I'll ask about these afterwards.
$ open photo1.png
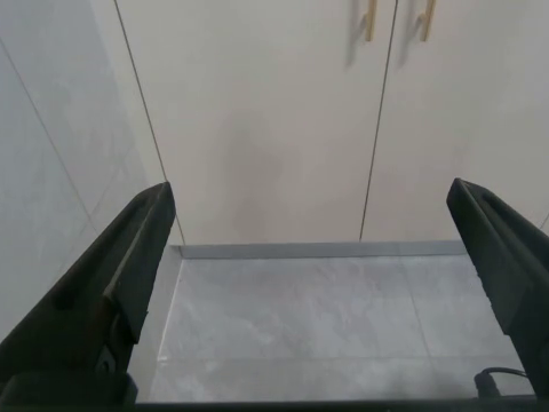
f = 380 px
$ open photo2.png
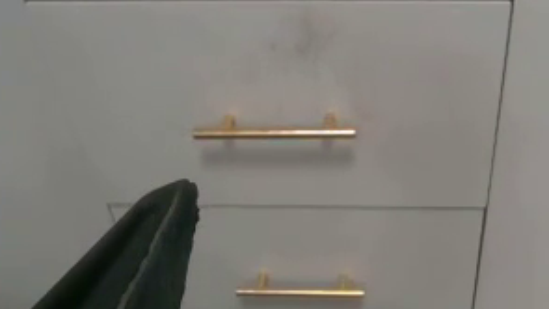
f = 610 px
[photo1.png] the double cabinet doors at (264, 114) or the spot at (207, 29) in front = the spot at (207, 29)
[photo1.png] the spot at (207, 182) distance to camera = 73.2 cm
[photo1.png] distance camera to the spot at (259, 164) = 70.3 cm
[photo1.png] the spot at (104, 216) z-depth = 59.1 cm
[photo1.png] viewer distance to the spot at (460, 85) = 59.9 cm
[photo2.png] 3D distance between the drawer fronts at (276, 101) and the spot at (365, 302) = 31.3 cm
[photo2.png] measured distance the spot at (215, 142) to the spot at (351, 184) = 14.2 cm
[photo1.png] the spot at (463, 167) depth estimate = 70.6 cm
